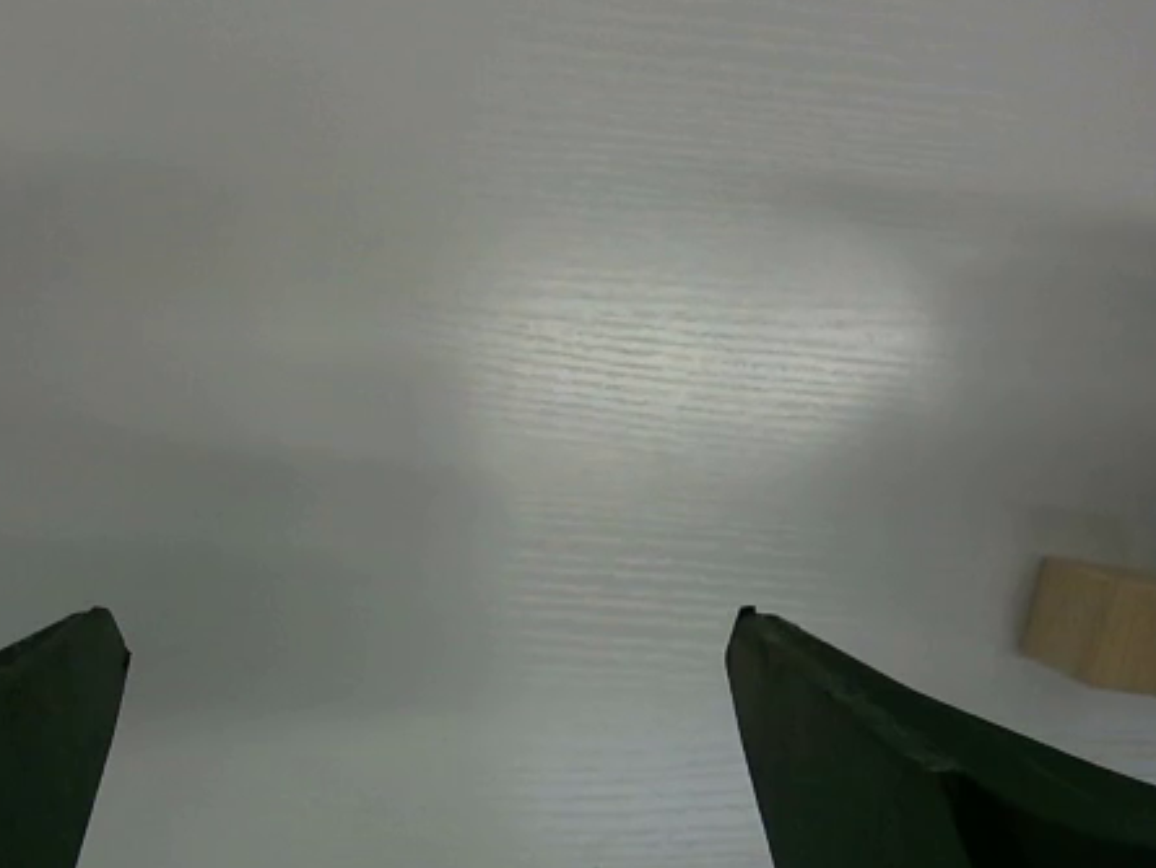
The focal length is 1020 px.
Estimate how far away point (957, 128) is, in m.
0.263
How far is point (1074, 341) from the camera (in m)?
0.277
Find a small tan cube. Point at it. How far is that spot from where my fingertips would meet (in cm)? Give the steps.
Where the fingertips would meet: at (420, 635), depth ≈ 14.9 cm
Small tan cube: at (1123, 630), depth ≈ 26.1 cm
Ahead = object depth - fingertip depth = 26.1 - 14.9 = 11.2 cm
Right of the fingertips ≈ 17.7 cm
Down from the fingertips ≈ 1.3 cm
Total distance = √(ahead² + right² + down²) = √(11.2² + 17.7² + 1.3²) = 21.0 cm
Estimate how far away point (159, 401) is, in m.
0.252
